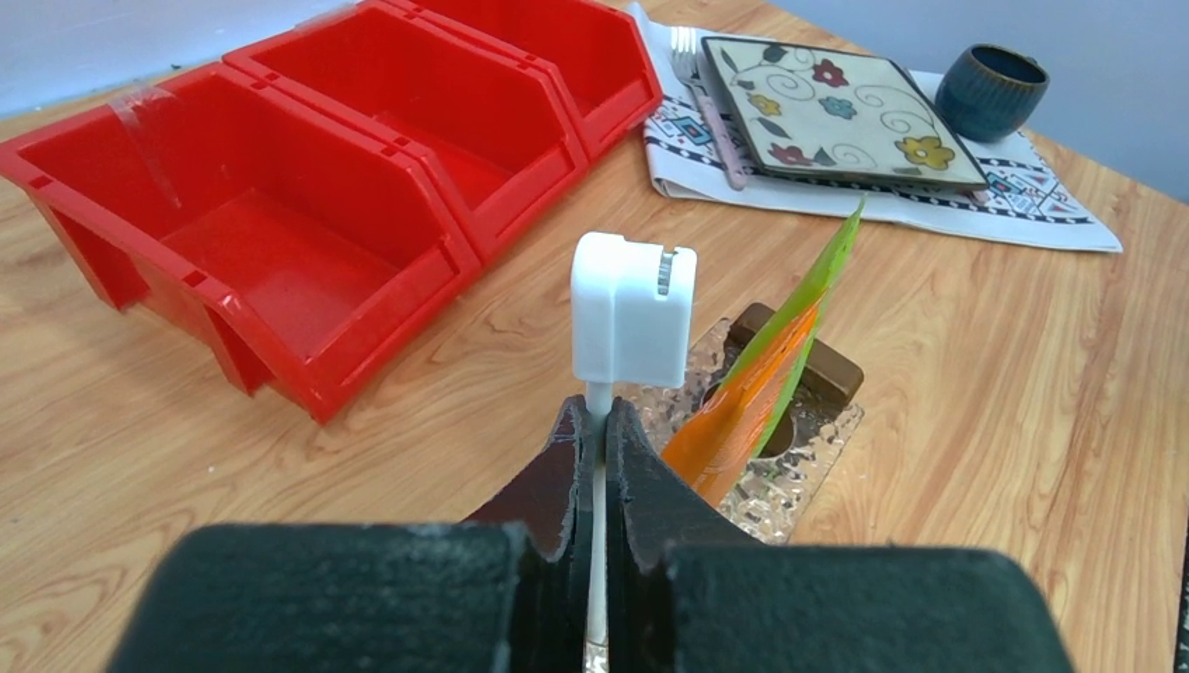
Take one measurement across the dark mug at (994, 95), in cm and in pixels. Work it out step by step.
Actual size ≈ 8.5 cm
Opposite edges: (950, 66), (1027, 118)
Size in the image = √((1027 − 950)² + (118 − 66)²) = 93 px
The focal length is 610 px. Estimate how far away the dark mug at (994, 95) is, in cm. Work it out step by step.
Distance from the camera = focal length × actual size / size in the image = 610 × 8.5 / 93 = 55.8 cm
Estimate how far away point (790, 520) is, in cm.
28.6
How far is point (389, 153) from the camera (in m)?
0.308
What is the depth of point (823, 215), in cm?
46.3
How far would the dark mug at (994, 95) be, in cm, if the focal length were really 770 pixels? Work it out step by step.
Distance from the camera = focal length × actual size / size in the image = 770 × 8.5 / 93 = 70.4 cm
